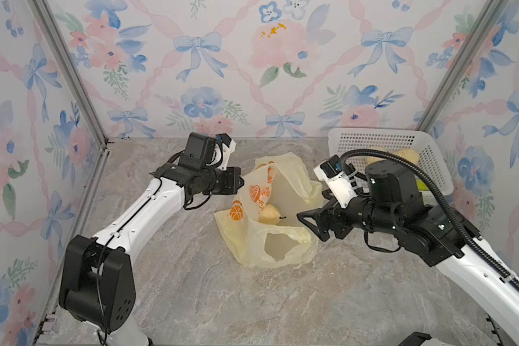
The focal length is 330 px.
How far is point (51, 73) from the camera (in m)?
0.96
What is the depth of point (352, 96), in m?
1.14
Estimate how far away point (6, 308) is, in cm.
76.7
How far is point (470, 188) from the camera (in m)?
0.99
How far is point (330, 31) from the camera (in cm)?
95.9
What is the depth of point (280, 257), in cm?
78.1
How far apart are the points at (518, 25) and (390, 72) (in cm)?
32.0
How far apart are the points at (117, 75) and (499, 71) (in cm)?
111.6
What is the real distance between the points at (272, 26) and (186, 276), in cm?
75.2
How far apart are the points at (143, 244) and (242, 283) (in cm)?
44.8
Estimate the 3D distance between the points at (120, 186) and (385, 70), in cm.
94.7
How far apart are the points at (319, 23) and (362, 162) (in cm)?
49.6
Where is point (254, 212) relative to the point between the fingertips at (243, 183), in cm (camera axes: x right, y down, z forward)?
3.0, 8.0, 3.0
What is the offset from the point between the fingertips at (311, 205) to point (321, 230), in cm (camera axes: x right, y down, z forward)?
-0.1, 3.8, -9.3
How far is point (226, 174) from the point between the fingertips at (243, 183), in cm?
10.3
